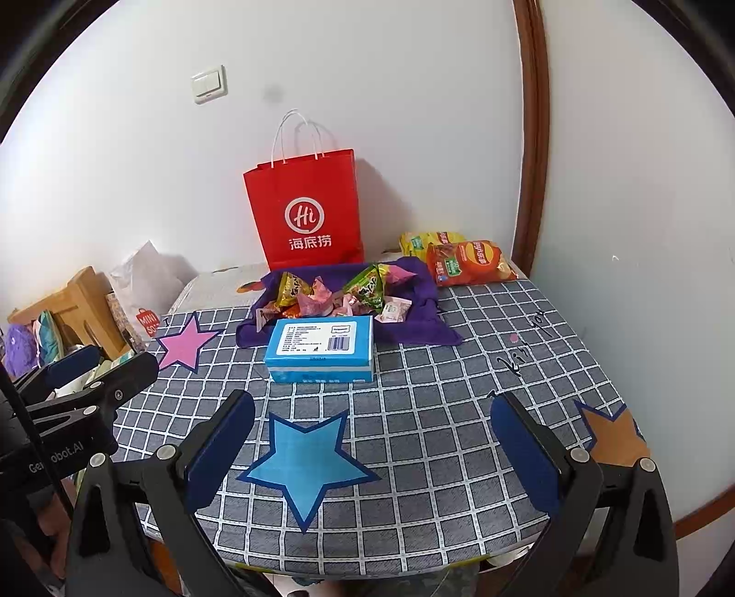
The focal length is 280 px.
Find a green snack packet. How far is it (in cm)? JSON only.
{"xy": [366, 284], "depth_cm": 48.4}
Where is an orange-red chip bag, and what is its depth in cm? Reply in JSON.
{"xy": [473, 262], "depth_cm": 56.8}
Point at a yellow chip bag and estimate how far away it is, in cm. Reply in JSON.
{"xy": [414, 243], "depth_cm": 63.9}
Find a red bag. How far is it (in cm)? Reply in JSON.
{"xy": [304, 198], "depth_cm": 52.8}
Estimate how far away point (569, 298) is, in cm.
59.6
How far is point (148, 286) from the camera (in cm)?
58.1
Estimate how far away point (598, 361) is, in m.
0.496
